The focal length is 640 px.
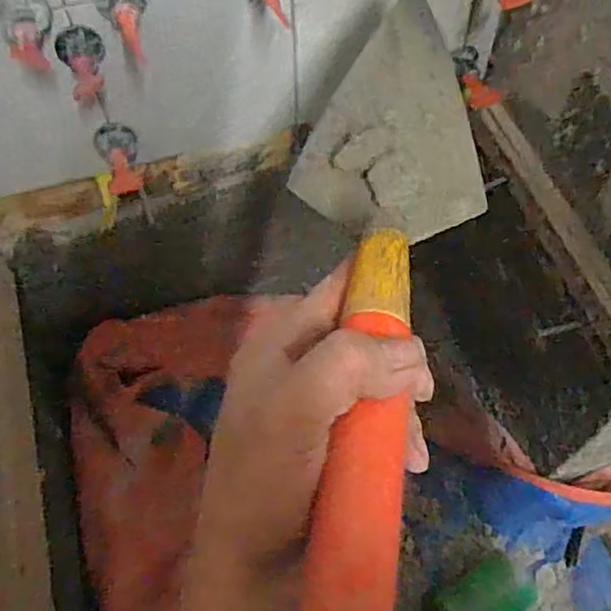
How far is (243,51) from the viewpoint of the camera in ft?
1.550

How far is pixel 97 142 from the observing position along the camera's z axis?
0.490 m

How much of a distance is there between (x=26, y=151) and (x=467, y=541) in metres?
0.615

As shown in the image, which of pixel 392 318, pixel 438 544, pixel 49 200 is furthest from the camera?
pixel 438 544

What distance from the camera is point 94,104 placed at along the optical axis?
47.4 cm

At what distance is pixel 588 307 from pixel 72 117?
41.1 centimetres

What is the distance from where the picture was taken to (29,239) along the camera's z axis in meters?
0.583

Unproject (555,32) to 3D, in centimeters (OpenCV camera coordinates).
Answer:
(18.4, -20.1, 47.0)

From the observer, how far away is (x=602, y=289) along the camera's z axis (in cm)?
47.0

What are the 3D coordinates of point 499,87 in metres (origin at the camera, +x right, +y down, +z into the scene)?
(0.170, -0.190, 0.560)

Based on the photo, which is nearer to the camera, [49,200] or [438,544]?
[49,200]

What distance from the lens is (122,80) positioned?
1.512 ft

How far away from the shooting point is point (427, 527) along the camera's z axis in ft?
2.442

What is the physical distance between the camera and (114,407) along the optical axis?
67.5cm

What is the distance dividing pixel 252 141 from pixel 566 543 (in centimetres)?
56.4

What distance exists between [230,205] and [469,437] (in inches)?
15.55

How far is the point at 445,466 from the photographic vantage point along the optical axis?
2.510 ft

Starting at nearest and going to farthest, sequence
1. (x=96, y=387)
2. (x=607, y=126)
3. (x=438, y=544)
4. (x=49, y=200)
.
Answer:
(x=607, y=126) → (x=49, y=200) → (x=96, y=387) → (x=438, y=544)

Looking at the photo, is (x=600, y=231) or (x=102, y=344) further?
(x=102, y=344)

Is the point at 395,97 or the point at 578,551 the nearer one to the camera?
the point at 395,97

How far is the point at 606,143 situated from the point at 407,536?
1.595ft

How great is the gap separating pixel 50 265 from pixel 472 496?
1.755 ft

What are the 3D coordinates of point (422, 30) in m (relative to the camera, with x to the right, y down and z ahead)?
(0.071, -0.168, 0.390)
